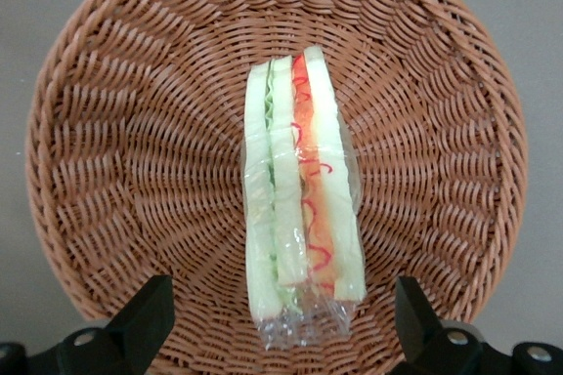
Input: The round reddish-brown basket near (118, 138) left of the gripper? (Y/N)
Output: Y.
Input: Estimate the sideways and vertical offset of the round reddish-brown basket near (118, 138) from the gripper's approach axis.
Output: 122 millimeters left, then 52 millimeters up.
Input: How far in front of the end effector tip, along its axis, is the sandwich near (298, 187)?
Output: Around 9 millimeters.
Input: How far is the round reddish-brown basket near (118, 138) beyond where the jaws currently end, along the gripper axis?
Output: Around 105 millimeters.
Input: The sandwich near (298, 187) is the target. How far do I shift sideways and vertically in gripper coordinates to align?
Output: 5 millimeters right, then 40 millimeters up.
